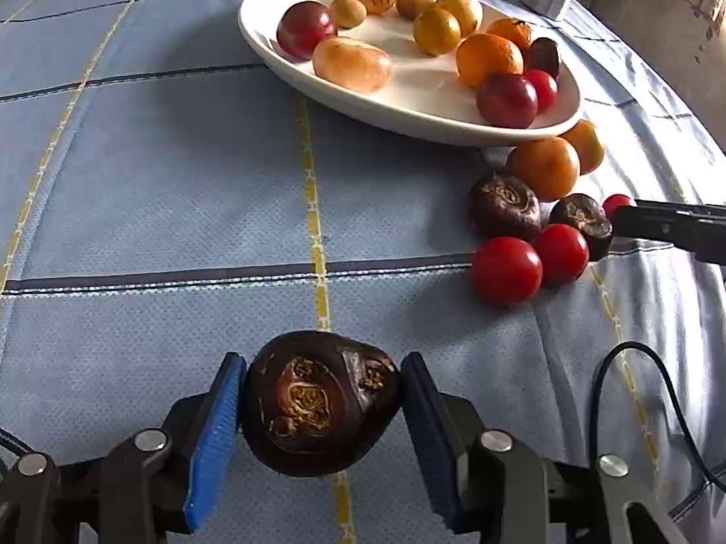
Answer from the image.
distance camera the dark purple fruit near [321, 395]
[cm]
10.4 centimeters
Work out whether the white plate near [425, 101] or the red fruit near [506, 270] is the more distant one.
The white plate
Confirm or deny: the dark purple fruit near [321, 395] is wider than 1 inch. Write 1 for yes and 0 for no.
1
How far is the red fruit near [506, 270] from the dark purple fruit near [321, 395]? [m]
0.102 meters
